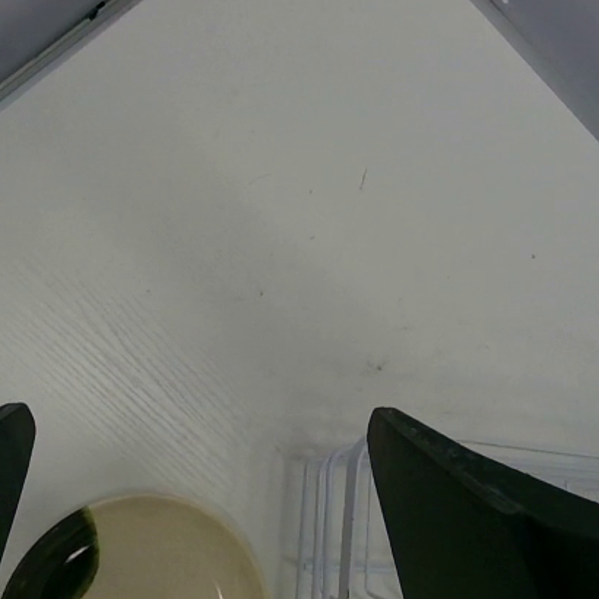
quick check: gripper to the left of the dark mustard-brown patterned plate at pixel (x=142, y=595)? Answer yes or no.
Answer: no
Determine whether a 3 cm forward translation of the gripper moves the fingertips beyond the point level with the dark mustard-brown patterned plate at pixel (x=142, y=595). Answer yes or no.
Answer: yes
